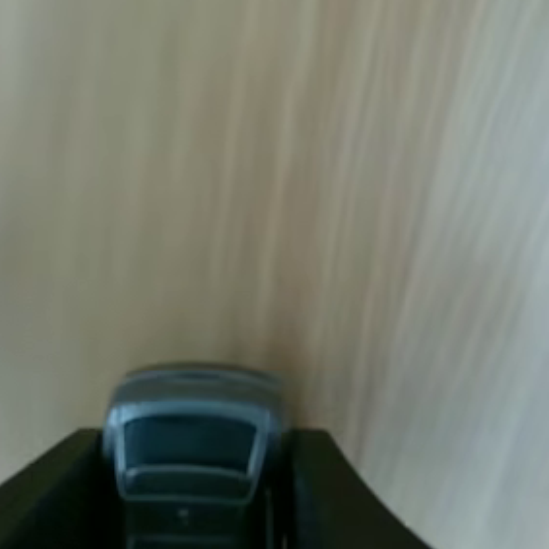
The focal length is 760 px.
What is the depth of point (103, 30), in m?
0.11
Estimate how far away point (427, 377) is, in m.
0.12
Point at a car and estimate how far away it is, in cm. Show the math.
Location: (193, 441)
Opposite edges: (121, 537), (280, 537)
Span in pixels = 280 − 121 = 159 px
Actual span ≈ 2.2 cm
Distance from the camera = focal length × actual span ÷ span in pixels = 760 × 2.2 ÷ 159 = 10.5 cm
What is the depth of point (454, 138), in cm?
11.4
